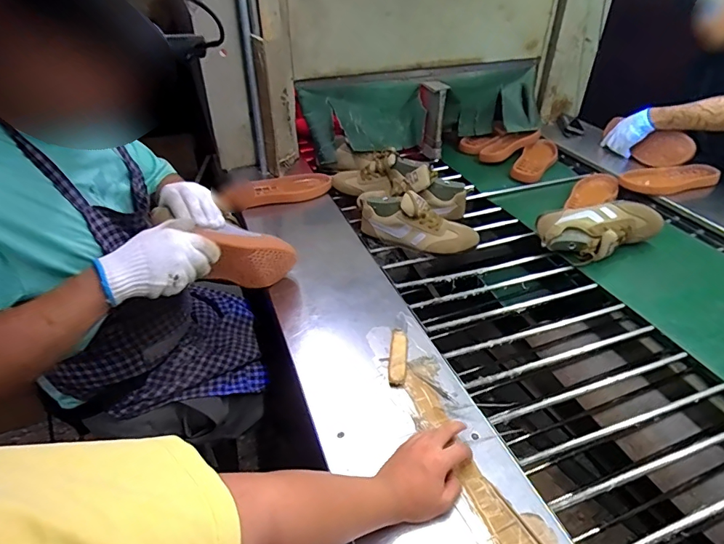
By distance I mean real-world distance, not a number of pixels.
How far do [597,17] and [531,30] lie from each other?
0.237 meters

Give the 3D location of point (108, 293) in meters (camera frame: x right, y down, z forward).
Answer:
(-0.331, 0.028, 0.581)

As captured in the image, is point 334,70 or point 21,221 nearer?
point 21,221

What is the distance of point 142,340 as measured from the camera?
811mm

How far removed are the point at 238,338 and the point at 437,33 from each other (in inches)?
40.07

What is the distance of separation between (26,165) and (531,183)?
1194 mm

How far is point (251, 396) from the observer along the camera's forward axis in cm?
90.5

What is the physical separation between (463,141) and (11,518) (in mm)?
1487

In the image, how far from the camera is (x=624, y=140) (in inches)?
52.69

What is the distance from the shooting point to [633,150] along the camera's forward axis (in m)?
1.331

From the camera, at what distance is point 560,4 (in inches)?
53.02

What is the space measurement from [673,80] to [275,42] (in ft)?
4.306

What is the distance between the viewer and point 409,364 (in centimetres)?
72.9

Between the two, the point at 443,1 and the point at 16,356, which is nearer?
the point at 16,356

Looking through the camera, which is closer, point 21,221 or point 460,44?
point 21,221

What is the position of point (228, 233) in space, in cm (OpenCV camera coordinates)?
(-22.9, -6.7, 76.2)

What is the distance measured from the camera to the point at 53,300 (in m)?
0.567

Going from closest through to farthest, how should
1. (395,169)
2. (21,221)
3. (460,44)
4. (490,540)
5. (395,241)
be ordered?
1. (490,540)
2. (21,221)
3. (395,241)
4. (395,169)
5. (460,44)

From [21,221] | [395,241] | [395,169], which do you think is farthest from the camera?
[395,169]

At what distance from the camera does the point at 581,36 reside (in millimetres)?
1437

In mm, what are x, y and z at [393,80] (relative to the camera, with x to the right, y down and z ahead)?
(95, -573, 1327)

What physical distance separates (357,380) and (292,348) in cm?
13.2

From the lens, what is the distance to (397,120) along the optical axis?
136.9 centimetres
